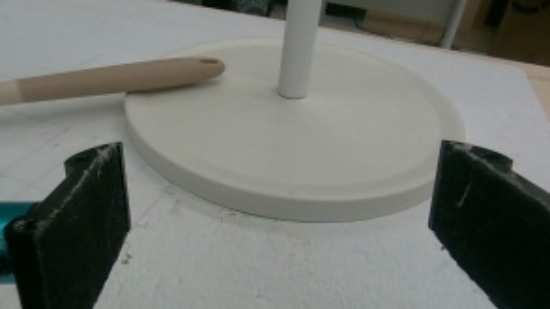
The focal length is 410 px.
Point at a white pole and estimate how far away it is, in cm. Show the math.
Position in the image: (307, 4)
Endpoints: (288, 9), (318, 13)
Apparent size = √((318 - 288)² + (13 - 9)²) = 30 px
Actual size ≈ 1.7 cm
Distance from the camera = focal length × actual size / apparent size = 410 × 1.7 / 30 = 23.2 cm
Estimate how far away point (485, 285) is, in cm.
8.3
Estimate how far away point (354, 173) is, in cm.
19.3
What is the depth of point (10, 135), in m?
0.224
